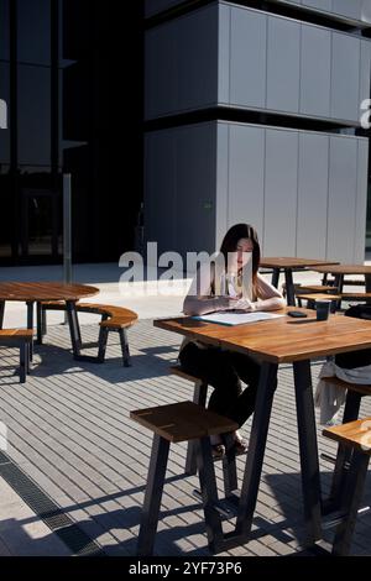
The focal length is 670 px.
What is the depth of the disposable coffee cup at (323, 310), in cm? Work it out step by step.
Opposite edges: (323, 300), (323, 321)
Actual size ≈ 11.7 cm
Apparent size = 321 - 300 = 21 px
Depth = focal length * actual size / apparent size = 670 * 11.7 / 21 = 373.3 cm
